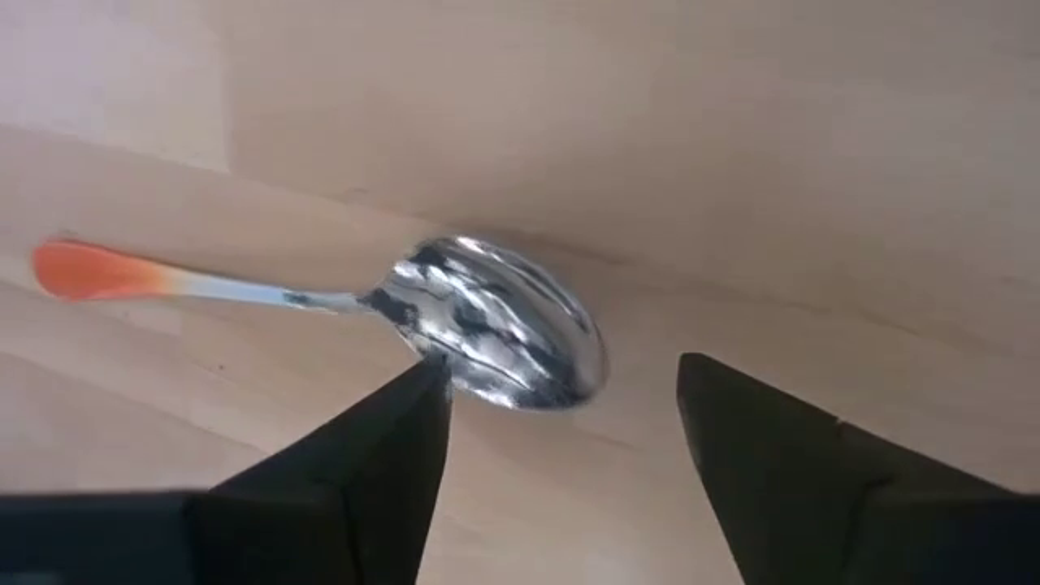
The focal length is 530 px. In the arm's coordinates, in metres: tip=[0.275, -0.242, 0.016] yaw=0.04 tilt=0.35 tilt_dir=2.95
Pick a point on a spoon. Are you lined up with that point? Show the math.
Spoon: at (478, 307)
Spot straight below the gripper: (576, 365)
Gap right in the picture ≈ -0.021 m
Gap up in the picture ≈ 0.013 m
Picture right, in the arm's axes = (cos(yaw), sin(yaw)) = (cos(0.04), sin(0.04)) = (0.999, 0.040)
Picture up, in the arm's axes = (-sin(yaw), cos(yaw)) = (-0.040, 0.999)
Move = gap right × picture right + gap up × picture up = -0.021 × (0.999, 0.040) + 0.013 × (-0.040, 0.999) = (-0.021, 0.012) m
Goal = tip + move = (0.275, -0.242) + (-0.021, 0.012) = (0.254, -0.230) m
Distance to move = √((-0.021)² + 0.012²) = 0.024 m
Lined up (within 0.02 m)? 0.024 ≥ 0.02, so no
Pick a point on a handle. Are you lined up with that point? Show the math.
Handle: at (85, 273)
Spot straight below the gripper: (576, 365)
Gap right in the picture ≈ -0.177 m
Gap up in the picture ≈ 0.003 m
Picture right, in the arm's axes = (cos(yaw), sin(yaw)) = (cos(0.04), sin(0.04)) = (0.999, 0.040)
Picture up, in the arm's axes = (-sin(yaw), cos(yaw)) = (-0.040, 0.999)
Move = gap right × picture right + gap up × picture up = -0.177 × (0.999, 0.040) + 0.003 × (-0.040, 0.999) = (-0.177, -0.004) m
Goal = tip + move = (0.275, -0.242) + (-0.177, -0.004) = (0.098, -0.246) m
Distance to move = √((-0.177)² + (-0.004)²) = 0.177 m
Lined up (within 0.02 m)? 0.177 ≥ 0.02, so no
